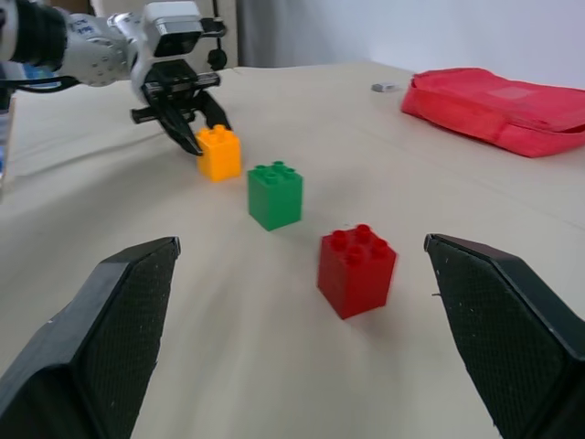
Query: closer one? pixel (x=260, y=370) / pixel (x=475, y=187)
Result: pixel (x=260, y=370)
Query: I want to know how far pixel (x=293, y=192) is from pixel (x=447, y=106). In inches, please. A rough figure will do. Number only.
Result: 13
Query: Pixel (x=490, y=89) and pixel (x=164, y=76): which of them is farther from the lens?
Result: pixel (x=490, y=89)
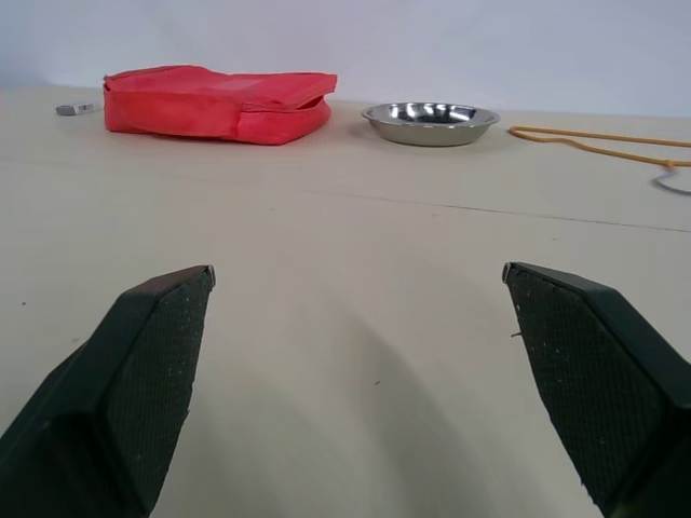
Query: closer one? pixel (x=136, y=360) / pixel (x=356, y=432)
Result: pixel (x=136, y=360)
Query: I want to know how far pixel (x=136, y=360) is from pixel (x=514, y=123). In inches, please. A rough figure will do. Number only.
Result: 23
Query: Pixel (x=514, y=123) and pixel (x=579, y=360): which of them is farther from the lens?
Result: pixel (x=514, y=123)
